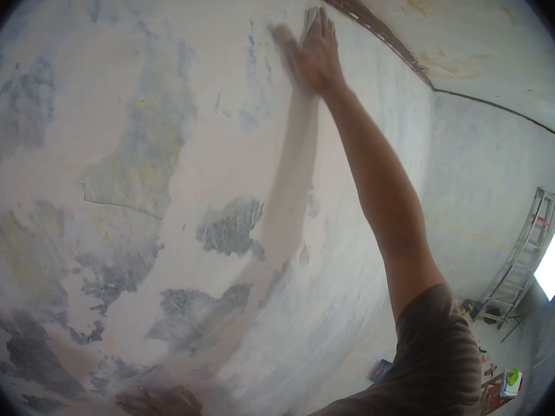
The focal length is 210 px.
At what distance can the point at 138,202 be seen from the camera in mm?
164

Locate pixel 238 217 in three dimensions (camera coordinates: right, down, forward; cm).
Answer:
(-4.8, 1.2, 25.9)

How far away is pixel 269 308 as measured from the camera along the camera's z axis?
373 millimetres

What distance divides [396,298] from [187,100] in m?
0.332

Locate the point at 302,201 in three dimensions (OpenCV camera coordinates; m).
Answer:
(0.040, -0.010, 0.349)

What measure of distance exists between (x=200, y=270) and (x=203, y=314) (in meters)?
0.078

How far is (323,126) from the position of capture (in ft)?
1.105

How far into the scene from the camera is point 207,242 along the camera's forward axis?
0.767ft

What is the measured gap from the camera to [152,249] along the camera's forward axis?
0.185 m

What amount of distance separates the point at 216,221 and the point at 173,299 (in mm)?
110

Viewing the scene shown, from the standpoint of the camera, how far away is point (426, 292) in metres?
0.193

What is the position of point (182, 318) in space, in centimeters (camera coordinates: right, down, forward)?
(-12.4, 14.4, 23.1)

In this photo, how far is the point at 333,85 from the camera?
0.249m

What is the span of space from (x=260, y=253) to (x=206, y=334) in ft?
0.514

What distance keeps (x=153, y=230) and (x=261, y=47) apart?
0.782 ft

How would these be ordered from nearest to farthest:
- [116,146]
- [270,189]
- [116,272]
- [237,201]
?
[116,146], [116,272], [237,201], [270,189]

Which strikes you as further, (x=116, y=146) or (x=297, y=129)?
(x=297, y=129)

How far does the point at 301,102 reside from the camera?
27.8 centimetres

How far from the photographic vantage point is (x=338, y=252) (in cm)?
53.2

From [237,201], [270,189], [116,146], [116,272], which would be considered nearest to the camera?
[116,146]

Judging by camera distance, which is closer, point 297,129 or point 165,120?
point 165,120

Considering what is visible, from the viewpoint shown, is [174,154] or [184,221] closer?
[174,154]

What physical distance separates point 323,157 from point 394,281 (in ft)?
0.759
